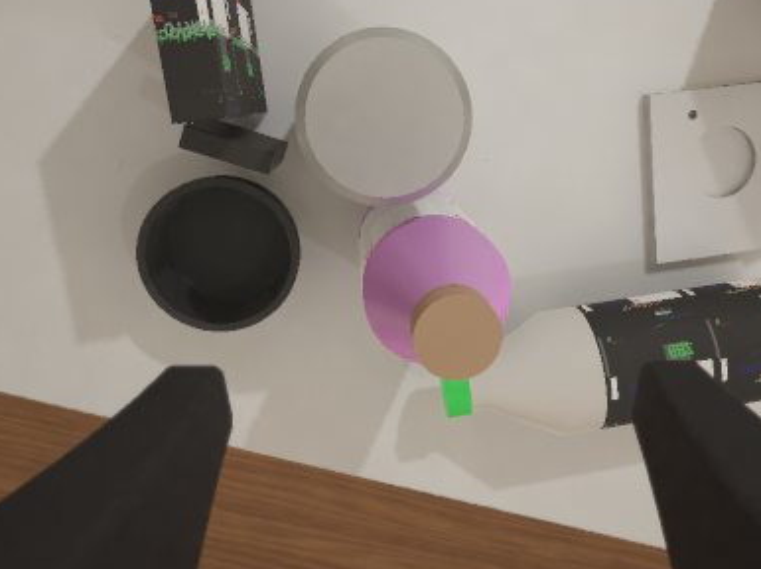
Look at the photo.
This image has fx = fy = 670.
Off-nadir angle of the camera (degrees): 16
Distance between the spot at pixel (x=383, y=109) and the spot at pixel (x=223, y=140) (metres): 0.085
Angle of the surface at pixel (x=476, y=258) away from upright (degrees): 28
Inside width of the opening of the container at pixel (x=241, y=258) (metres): 0.071
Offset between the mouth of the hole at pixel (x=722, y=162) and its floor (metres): 0.005
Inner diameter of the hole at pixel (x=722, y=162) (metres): 0.041
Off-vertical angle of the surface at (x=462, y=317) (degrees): 90
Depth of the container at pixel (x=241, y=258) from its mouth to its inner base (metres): 0.030
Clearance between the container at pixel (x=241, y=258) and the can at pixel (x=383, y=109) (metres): 0.034
